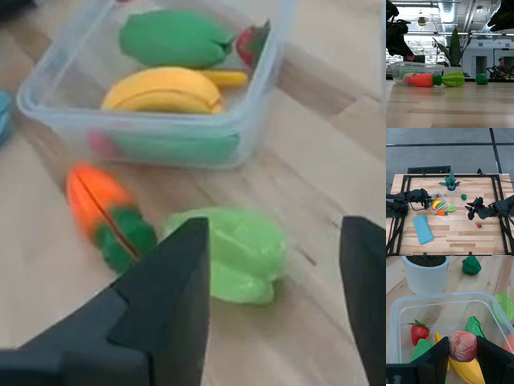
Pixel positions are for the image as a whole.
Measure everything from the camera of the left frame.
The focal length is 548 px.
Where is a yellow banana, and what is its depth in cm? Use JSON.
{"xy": [168, 91], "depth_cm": 39.4}
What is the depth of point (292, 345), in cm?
28.5
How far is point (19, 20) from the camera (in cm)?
57.6
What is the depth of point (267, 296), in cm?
28.7
